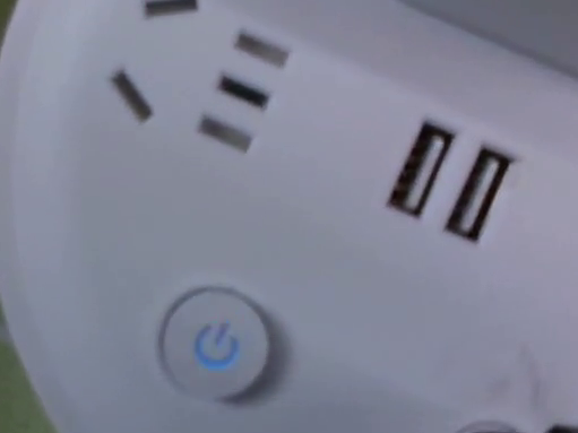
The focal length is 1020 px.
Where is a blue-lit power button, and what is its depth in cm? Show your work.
Pixel: (213, 332)
Endpoints: (214, 288), (214, 398)
Apparent size = 398 − 288 = 110 px
True size ≈ 1.5 cm
Distance from the camera = focal length × true size / apparent size = 1020 × 1.5 / 110 = 13.9 cm
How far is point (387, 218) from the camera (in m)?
0.142
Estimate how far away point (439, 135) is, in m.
0.141
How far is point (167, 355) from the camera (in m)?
0.143
